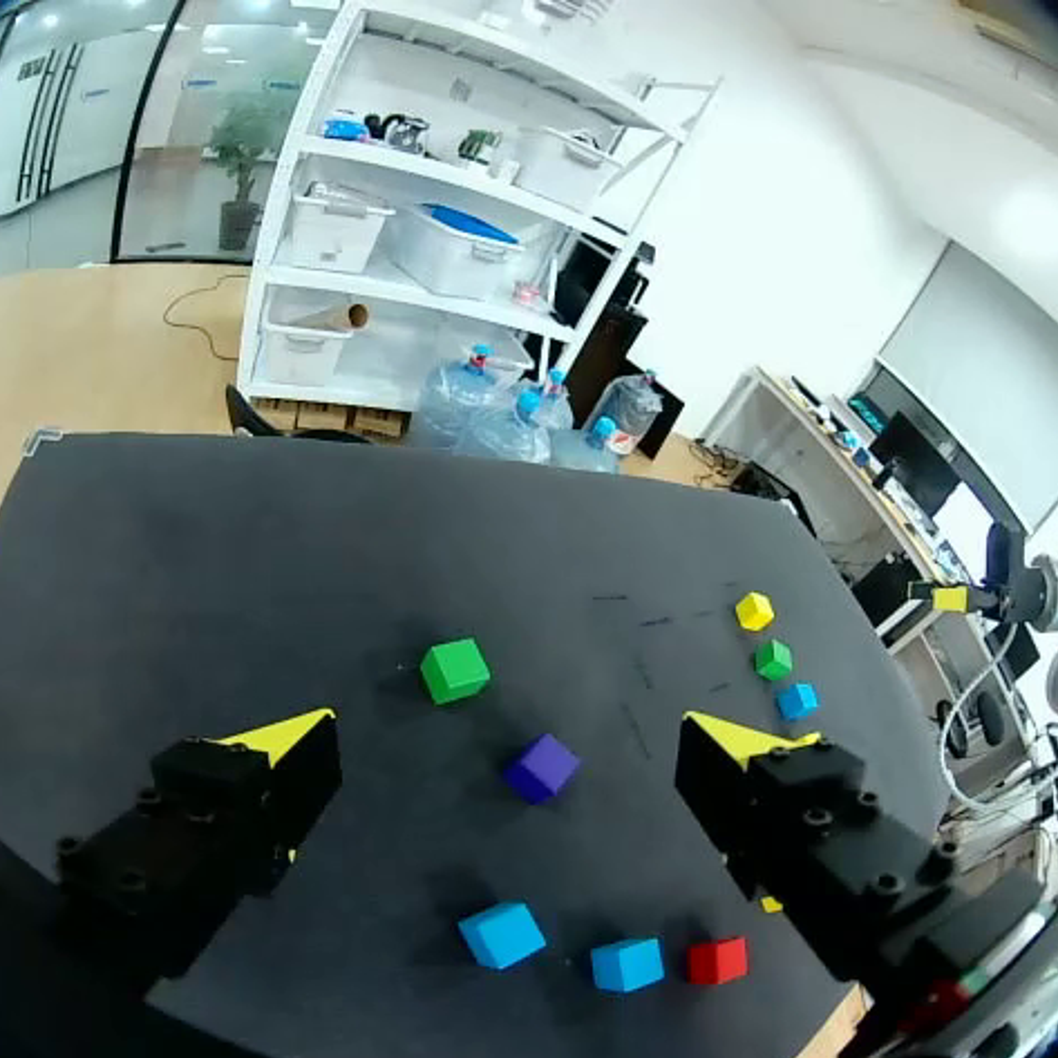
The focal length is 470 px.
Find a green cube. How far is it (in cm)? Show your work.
Location: (452, 669)
Edges: (426, 679), (483, 660)
Apparent span = √((483 - 426)² + (679 - 660)²) = 60 px
Real span ≈ 3.8 cm
Depth = focal length × real span / apparent span = 470 × 3.8 / 60 = 29.8 cm
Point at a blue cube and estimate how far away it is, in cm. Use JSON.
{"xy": [502, 933], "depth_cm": 17.9}
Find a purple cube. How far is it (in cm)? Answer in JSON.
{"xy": [546, 766], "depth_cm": 25.9}
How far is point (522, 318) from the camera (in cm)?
148.6
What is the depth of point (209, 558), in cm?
28.4
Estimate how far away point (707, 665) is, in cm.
42.3
